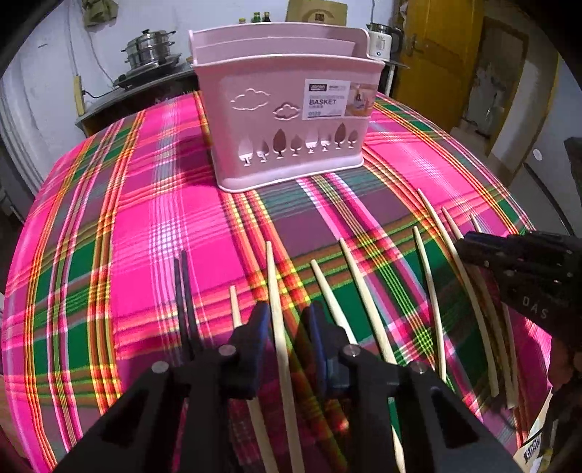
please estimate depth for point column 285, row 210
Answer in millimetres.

168 mm from the camera.

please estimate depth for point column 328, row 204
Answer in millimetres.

173 mm from the camera.

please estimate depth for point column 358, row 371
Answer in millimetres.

65 mm from the camera.

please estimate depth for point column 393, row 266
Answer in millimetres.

143 mm from the camera.

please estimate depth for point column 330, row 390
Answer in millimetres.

62 mm from the camera.

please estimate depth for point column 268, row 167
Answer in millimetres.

178 mm from the camera.

